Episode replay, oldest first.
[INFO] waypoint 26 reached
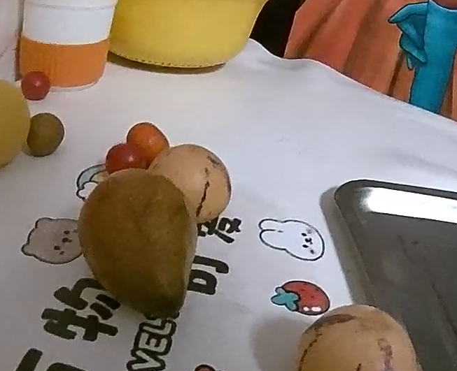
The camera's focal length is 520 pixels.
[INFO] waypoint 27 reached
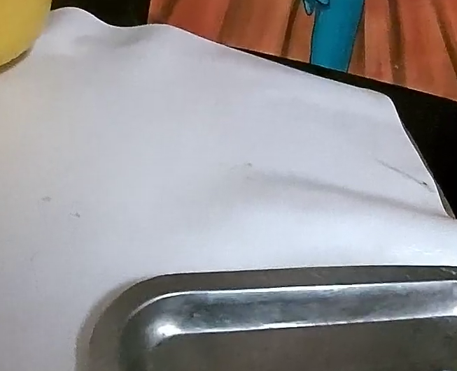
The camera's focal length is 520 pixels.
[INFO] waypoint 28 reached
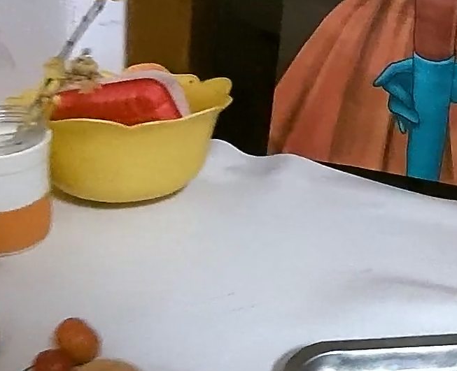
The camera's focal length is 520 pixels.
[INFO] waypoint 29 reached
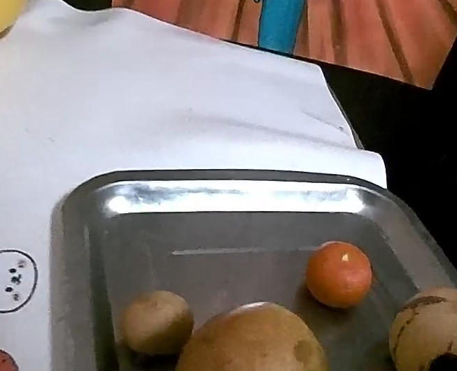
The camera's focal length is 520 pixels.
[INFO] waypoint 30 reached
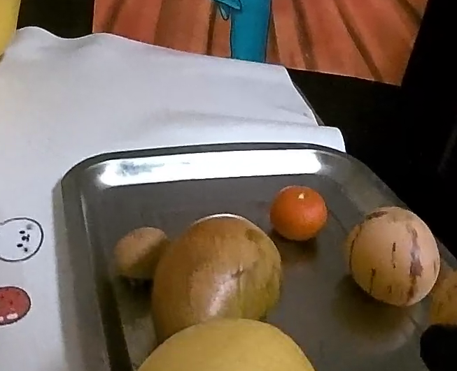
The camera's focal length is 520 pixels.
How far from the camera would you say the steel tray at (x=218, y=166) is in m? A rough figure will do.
0.35 metres.
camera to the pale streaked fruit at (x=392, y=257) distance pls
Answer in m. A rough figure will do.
0.24 metres.
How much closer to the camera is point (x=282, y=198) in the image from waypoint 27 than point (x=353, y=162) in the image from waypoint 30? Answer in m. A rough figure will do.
0.07 metres.
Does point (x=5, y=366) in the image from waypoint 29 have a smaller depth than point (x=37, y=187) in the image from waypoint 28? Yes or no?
Yes.
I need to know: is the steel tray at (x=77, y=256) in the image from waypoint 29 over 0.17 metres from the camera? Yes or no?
Yes.
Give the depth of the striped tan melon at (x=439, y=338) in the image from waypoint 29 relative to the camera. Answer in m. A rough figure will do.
0.20 metres.
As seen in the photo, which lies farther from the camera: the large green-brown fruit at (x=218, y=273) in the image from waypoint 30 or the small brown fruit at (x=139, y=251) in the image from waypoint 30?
The small brown fruit.
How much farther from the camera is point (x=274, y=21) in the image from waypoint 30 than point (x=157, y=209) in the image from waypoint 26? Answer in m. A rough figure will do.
0.69 metres.
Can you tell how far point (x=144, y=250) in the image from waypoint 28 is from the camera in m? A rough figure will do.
0.43 metres.
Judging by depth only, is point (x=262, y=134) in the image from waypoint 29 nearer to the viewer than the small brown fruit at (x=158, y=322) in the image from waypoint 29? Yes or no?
No.
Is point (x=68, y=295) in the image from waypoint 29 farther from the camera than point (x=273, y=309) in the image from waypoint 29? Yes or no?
Yes.
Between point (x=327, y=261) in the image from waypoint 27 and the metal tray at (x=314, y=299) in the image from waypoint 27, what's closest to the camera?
The metal tray at (x=314, y=299) in the image from waypoint 27.
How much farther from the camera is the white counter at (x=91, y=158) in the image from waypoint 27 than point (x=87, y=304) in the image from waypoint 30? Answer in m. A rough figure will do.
0.08 metres.
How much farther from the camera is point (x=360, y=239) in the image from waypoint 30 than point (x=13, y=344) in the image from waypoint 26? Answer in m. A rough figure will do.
0.07 metres.
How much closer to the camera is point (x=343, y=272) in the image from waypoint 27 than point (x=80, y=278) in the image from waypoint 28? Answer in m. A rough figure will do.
0.16 metres.
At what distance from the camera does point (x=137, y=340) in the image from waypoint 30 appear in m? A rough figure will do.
0.22 metres.
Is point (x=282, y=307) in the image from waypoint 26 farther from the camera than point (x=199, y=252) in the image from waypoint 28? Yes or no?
No.
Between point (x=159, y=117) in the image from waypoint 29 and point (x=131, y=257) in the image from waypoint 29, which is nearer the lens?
Point (x=131, y=257) in the image from waypoint 29.
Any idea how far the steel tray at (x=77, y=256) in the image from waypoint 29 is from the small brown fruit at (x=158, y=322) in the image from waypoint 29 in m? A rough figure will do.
0.06 metres.
